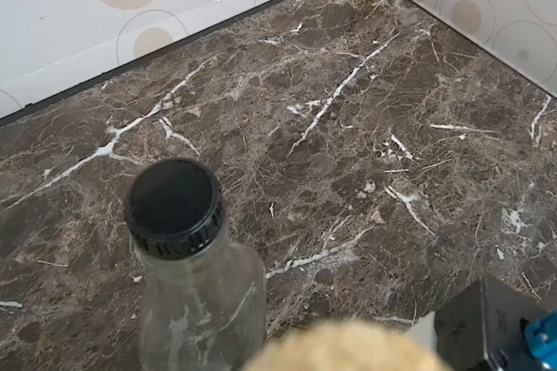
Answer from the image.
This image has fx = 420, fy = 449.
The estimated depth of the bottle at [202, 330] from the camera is 16.7 cm.
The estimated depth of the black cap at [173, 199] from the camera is 12.6 cm.
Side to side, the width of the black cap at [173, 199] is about 2.8 cm.
